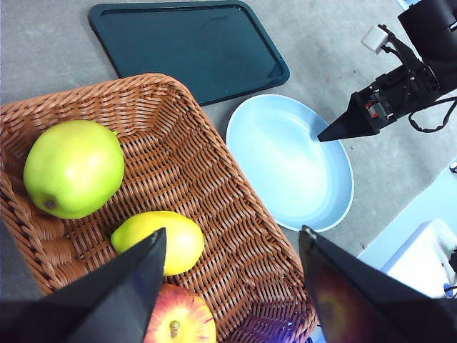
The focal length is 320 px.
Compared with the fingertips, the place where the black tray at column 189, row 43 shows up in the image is higher.
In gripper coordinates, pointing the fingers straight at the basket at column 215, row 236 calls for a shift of 0.8 inches to the left and 4.6 inches down.
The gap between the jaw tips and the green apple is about 6.6 inches.
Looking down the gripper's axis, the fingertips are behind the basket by 7.4 inches.
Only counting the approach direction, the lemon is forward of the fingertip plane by 4.8 inches.
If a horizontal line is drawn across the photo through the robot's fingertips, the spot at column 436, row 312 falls below it.
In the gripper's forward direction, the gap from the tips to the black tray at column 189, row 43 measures 15.1 inches.
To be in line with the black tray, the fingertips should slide 2.5 inches to the left.
